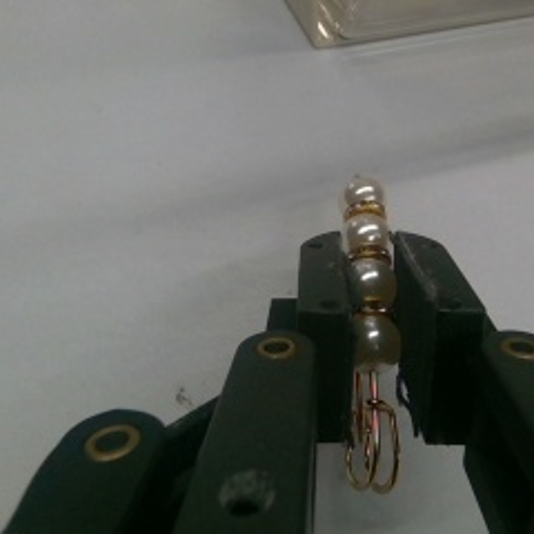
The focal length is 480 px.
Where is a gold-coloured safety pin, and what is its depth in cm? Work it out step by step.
Position in the image: (366, 414)
Edges: (372, 372), (372, 488)
Apparent size = 488 - 372 = 116 px
Real size ≈ 2.2 cm
Distance = focal length × real size / apparent size = 480 × 2.2 / 116 = 9.1 cm
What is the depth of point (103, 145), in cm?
15.1
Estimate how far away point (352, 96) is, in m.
0.174
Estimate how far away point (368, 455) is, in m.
0.088
